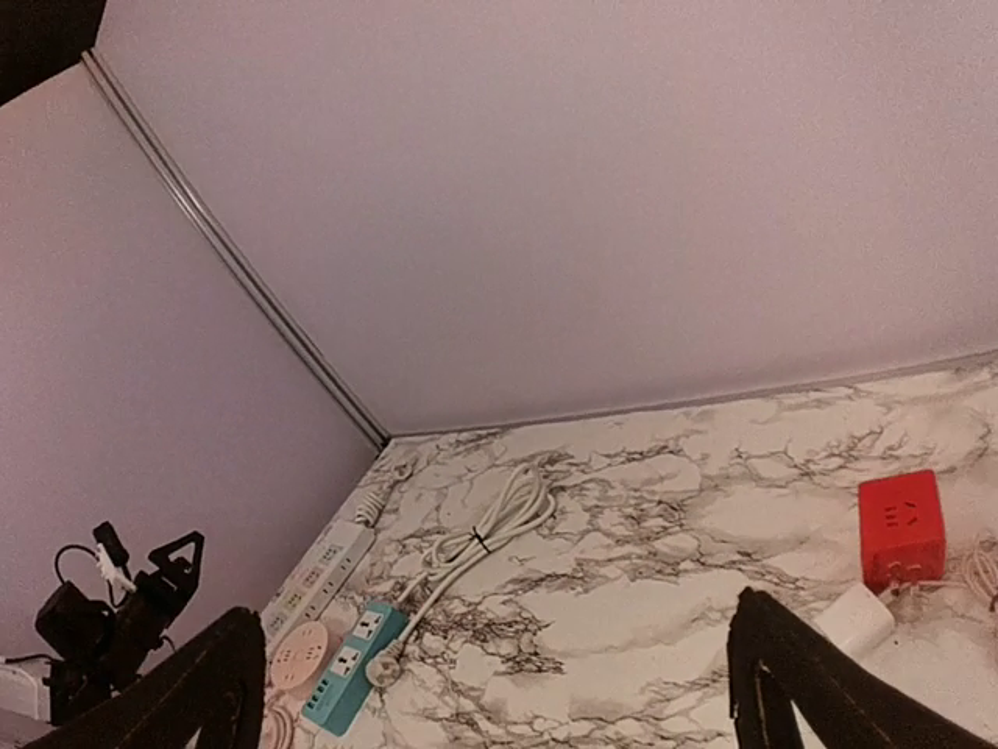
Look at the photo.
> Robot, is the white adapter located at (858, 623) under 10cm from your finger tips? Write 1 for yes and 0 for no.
0
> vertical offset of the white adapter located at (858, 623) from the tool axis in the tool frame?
17.2cm down
